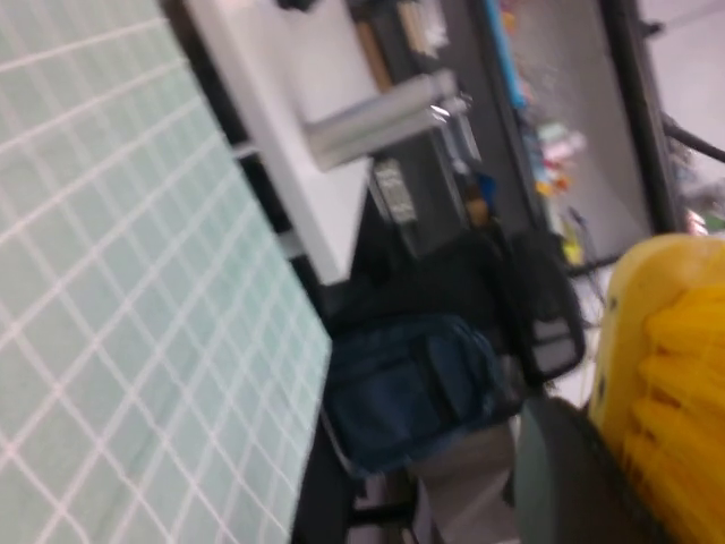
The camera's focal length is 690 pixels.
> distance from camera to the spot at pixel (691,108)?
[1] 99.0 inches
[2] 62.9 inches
1
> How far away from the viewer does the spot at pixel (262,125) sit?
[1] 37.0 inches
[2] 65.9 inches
1
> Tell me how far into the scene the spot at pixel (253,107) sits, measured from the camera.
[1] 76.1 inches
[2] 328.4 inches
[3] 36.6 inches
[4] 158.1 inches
3
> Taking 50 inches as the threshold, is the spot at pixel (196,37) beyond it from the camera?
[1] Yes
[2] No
2
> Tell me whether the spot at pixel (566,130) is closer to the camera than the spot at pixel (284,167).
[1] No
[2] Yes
1
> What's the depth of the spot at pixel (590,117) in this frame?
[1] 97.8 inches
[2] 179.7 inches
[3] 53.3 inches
1
